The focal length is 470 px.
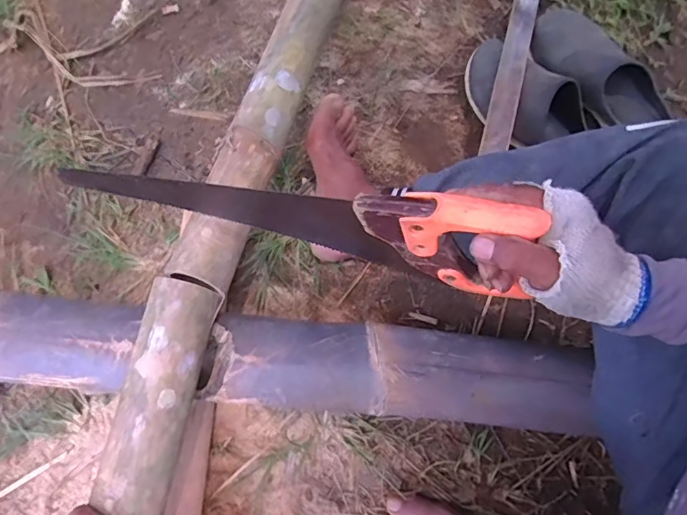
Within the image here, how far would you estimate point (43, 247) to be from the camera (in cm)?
73.2

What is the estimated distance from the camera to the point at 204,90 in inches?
30.56

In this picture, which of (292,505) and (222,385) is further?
(292,505)

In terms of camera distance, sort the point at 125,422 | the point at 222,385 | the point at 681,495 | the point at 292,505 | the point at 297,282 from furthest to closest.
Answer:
the point at 297,282
the point at 292,505
the point at 222,385
the point at 125,422
the point at 681,495

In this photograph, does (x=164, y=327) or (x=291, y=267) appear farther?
(x=291, y=267)

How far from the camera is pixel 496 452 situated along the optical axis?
0.583 metres

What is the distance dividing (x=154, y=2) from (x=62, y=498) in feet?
2.514

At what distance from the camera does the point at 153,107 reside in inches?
30.57

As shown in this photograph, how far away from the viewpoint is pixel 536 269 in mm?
327

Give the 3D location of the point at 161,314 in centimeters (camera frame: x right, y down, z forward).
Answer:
(-17.7, 5.5, 46.2)

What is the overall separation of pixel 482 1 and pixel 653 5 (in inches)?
10.59

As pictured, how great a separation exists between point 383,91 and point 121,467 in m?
0.598

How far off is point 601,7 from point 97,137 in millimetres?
824

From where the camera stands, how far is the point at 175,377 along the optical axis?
45.1 cm

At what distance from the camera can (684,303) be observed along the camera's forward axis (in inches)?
13.00

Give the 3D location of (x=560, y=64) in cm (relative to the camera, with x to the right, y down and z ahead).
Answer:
(31.3, -27.9, 68.1)

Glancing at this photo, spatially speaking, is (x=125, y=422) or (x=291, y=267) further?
(x=291, y=267)

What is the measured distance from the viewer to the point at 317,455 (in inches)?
23.08

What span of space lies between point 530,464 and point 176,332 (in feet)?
1.453

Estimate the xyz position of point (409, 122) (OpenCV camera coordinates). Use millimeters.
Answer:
(100, -205, 717)

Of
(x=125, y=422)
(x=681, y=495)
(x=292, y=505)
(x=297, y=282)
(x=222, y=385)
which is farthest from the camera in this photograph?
(x=297, y=282)

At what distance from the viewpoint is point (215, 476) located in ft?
1.906
